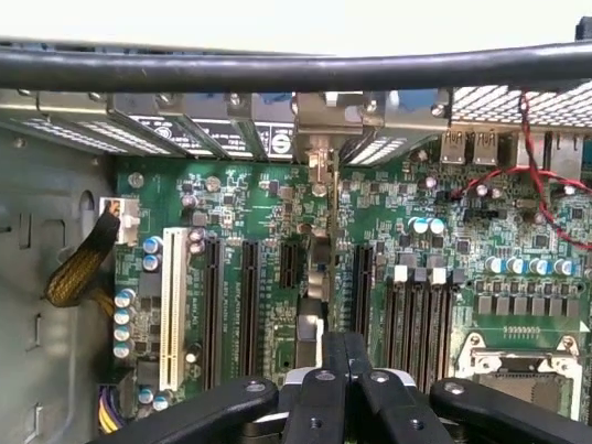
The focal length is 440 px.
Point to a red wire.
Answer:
[541,201]

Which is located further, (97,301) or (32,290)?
(97,301)

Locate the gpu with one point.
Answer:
(324, 238)

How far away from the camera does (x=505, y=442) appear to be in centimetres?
9.2

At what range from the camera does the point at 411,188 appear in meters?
0.240

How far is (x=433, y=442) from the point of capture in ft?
0.259

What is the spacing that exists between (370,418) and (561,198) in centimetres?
19.8

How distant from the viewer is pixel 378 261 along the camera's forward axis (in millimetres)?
240

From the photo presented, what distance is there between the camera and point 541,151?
212 millimetres

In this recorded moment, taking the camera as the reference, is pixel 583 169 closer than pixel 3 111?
No

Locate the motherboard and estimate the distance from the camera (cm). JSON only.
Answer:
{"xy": [487, 238], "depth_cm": 24.1}

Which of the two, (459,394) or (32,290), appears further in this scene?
(32,290)

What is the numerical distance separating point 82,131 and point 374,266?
0.514 ft

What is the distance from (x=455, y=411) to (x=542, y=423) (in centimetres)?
1.9

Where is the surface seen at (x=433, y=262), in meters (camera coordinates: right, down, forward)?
(0.076, 0.023, 0.236)

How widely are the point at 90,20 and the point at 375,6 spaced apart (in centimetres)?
5.6

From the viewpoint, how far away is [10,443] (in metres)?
0.166

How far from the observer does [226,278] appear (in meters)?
0.240

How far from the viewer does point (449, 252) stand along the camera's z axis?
0.791 ft

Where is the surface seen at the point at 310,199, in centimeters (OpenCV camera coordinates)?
(0.8, -1.2, 24.0)
